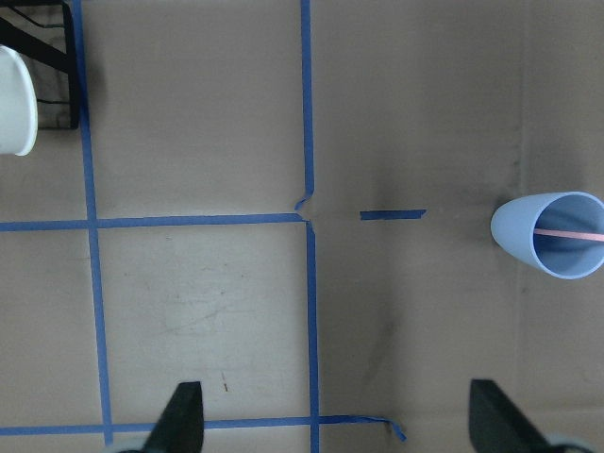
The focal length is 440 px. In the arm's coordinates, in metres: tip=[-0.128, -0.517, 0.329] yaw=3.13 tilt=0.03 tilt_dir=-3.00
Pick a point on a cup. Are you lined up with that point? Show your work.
Cup: pixel (551, 236)
Going straight down, the gripper lands at: (307, 249)
Gap right in the image ≈ 0.261 m
Gap up in the image ≈ 0.014 m
Image right, in the arm's axes = (cos(yaw), sin(yaw)) = (cos(3.13), sin(3.13)) = (-1.000, 0.012)
Image up, in the arm's axes = (-sin(yaw), cos(yaw)) = (-0.012, -1.000)
Move = gap right · image right + gap up · image up = 0.261 · (-1.000, 0.012) + 0.014 · (-0.012, -1.000) = (-0.261, -0.011) m
Goal = tip + move = (-0.128, -0.517) + (-0.261, -0.011) = (-0.389, -0.528) m
Distance to move = √((-0.261)² + (-0.011)²) = 0.261 m
Lined up (within 0.02 m)? 0.261 ≥ 0.02, so no
